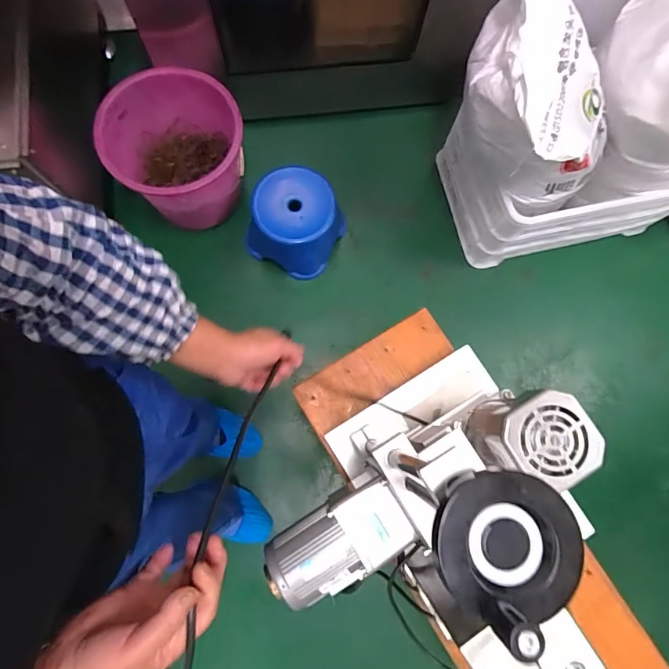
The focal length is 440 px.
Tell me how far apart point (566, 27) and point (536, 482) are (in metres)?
0.95

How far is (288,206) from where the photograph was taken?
48.14 inches

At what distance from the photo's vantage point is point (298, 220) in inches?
47.90

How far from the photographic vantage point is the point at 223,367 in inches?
19.21

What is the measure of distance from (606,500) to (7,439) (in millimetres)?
1259

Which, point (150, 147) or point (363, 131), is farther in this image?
point (363, 131)

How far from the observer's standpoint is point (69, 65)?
1652 mm

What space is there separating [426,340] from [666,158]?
0.66 m

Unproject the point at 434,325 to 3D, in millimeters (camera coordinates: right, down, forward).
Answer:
(189, -17, 841)

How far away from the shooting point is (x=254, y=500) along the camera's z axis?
122.6cm

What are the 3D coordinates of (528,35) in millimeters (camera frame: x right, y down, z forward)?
(358, -552, 822)

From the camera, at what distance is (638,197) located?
1110 millimetres

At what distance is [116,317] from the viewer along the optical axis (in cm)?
40.2

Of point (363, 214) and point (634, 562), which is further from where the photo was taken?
point (363, 214)

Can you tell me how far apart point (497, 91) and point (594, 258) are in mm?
760

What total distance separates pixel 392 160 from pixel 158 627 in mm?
1481

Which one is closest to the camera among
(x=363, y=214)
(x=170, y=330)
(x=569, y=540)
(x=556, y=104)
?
(x=569, y=540)

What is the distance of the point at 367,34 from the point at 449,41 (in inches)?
15.21

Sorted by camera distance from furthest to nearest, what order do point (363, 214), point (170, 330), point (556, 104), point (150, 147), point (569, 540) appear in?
point (363, 214) → point (150, 147) → point (556, 104) → point (170, 330) → point (569, 540)

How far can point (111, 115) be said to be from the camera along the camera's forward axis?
4.027 feet

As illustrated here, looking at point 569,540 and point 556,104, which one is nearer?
point 569,540

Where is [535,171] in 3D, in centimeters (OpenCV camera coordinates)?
(43.2, -35.1, 95.7)

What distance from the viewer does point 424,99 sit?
4.654 feet
